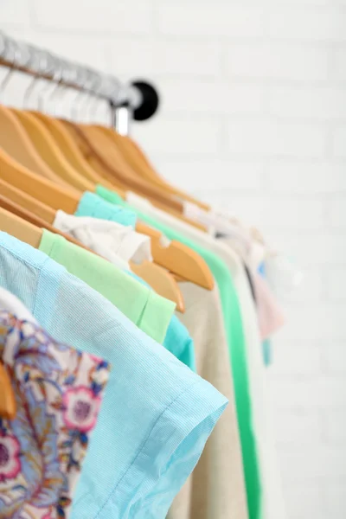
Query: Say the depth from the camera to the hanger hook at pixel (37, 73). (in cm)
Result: 123.7 cm.
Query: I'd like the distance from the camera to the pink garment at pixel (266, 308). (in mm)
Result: The depth is 1304 mm.
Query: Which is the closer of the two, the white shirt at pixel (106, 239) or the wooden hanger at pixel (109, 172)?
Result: The closer one is the white shirt.
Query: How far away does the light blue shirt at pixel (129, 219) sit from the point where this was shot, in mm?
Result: Depth: 1037 mm.
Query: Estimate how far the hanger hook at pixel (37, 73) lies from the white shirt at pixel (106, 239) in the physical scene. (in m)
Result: 0.337 m
